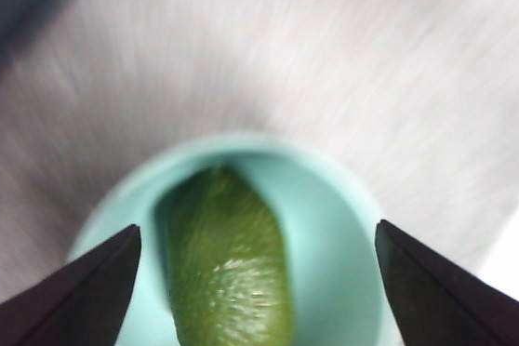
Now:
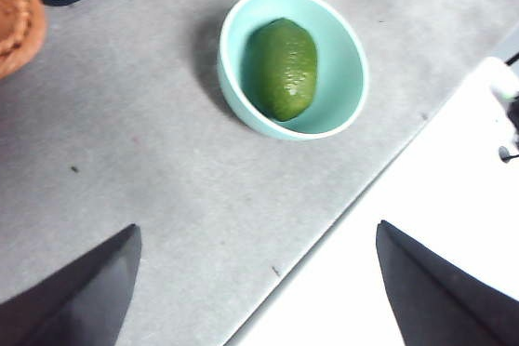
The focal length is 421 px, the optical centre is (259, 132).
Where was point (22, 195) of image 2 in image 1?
out of view
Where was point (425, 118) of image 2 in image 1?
[514, 208]
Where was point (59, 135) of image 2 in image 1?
out of view
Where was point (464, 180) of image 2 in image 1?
out of view
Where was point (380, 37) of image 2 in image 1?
[421, 77]
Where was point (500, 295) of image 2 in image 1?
on the gripper
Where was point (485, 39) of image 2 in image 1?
out of view
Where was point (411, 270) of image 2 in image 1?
on the gripper
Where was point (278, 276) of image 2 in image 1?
out of view
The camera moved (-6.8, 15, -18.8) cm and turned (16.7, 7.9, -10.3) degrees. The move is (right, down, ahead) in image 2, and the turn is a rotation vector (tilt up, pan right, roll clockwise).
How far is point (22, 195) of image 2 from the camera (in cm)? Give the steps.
Match in image 1: out of view, so can't triangulate
Depth ≈ 26.4 cm
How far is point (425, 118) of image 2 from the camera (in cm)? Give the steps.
Match in image 1: (514, 208)
Lens distortion: small
Without the rotation = (514, 208) rotated by (-16.7, -7.9, 10.3) degrees = (435, 378)
Disparity in y = 378 − 118 = 260 px
Pixels from centre = 378 − 132 = 246 px
Depth = (focal length × move down − pixels from centre × move ahead) / disparity = (421 × 15 − 246 × (-18.8)) / 260 = (6315 − (-4624.8)) / 260 = 10939.8 / 260 = 42.1 cm
